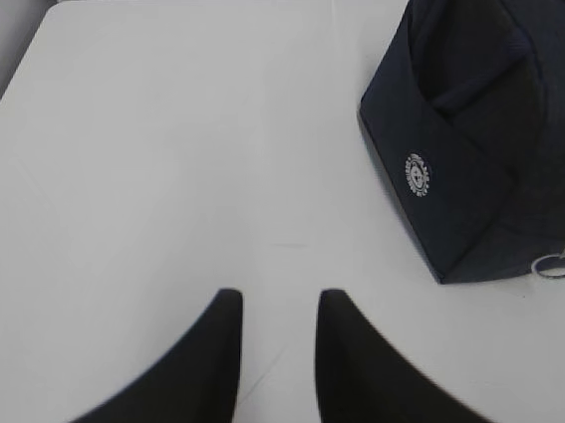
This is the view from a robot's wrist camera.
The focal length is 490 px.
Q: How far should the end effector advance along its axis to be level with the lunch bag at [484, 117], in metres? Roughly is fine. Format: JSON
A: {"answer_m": 0.21}
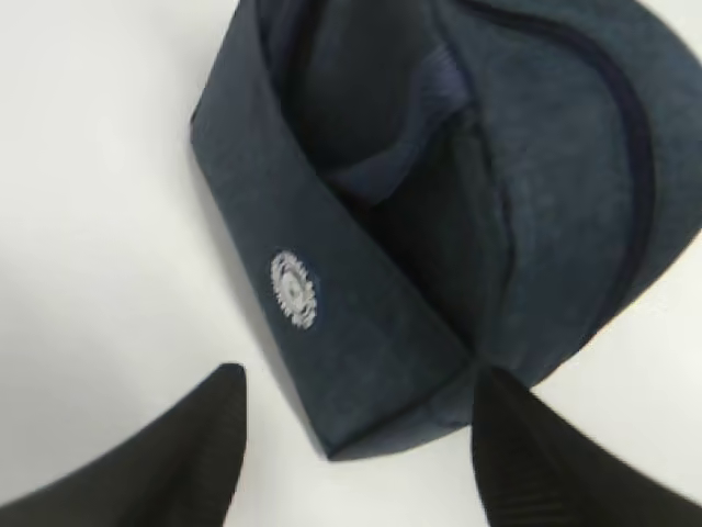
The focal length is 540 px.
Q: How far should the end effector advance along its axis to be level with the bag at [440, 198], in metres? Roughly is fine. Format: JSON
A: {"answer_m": 0.05}
